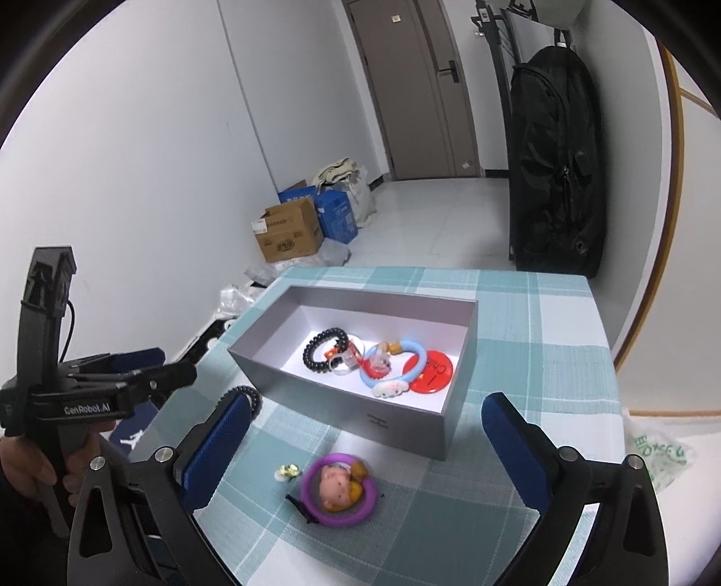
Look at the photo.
- For this image, determine the depth of pixel <522, 113>.
- 30.0 cm
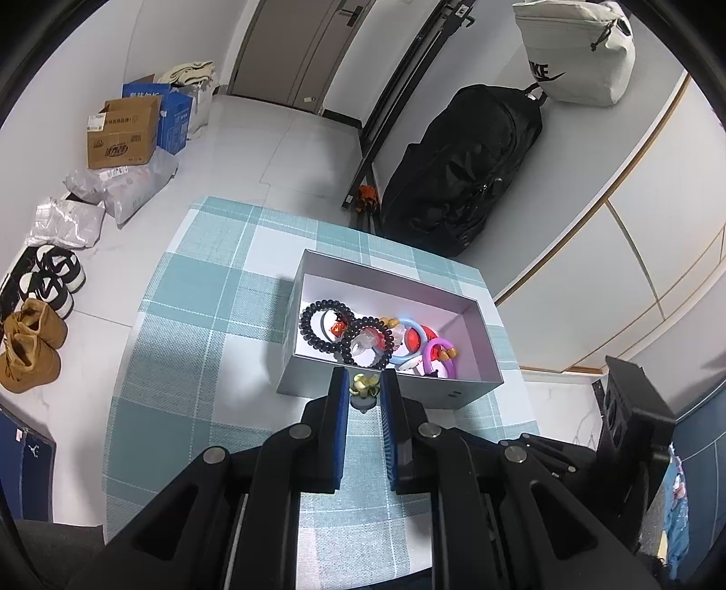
- For this image, determine the depth of pixel <272, 188>.
- 106.1 cm
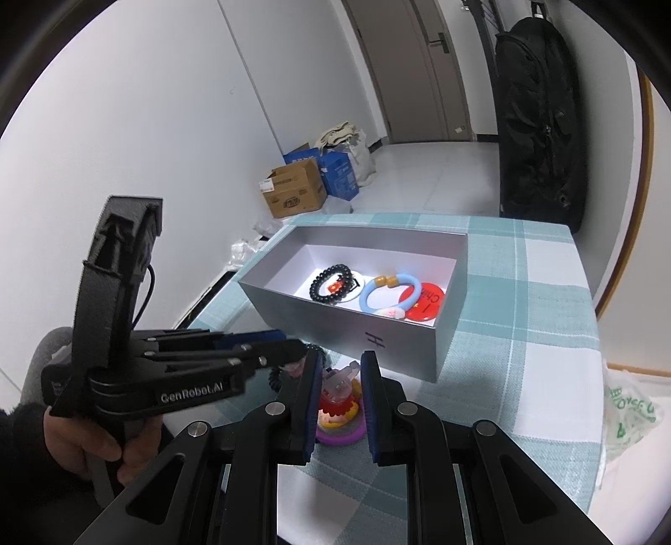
- For this image, determine the depth of pixel <530, 406>.
- 12.5 cm
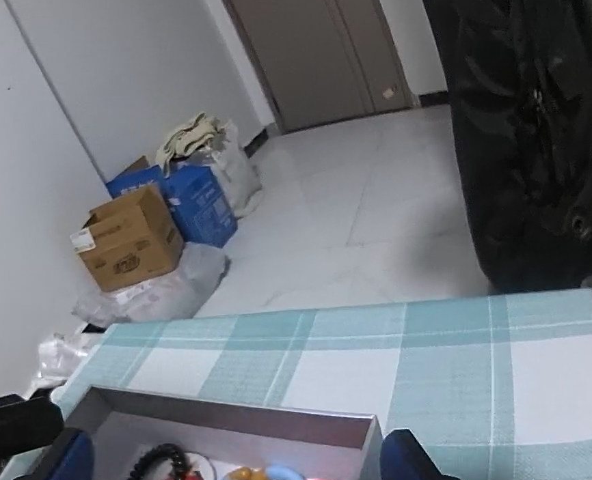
- For this image, determine the depth of pixel <264, 89>.
- 245.4 cm
